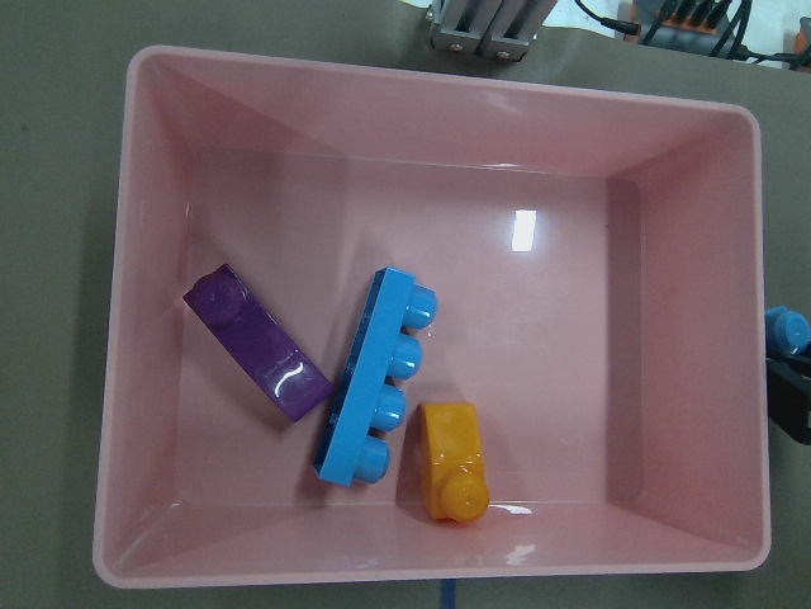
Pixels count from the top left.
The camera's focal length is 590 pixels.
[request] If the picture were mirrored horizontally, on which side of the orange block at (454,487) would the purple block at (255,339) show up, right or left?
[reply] right
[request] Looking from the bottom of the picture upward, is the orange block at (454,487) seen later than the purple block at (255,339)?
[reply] no
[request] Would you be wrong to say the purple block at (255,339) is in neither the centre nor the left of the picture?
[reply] yes
